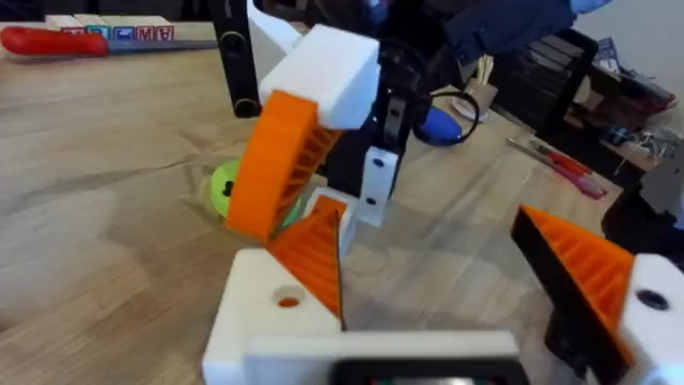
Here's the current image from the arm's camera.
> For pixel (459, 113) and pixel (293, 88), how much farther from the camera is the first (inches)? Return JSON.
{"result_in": 25.9}
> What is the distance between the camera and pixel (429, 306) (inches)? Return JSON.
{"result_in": 14.5}
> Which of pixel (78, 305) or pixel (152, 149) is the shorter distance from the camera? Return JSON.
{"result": "pixel (78, 305)"}
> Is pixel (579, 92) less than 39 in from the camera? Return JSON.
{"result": false}
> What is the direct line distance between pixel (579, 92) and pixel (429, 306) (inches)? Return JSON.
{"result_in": 61.2}
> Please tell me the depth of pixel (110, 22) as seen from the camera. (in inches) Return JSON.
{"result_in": 20.2}
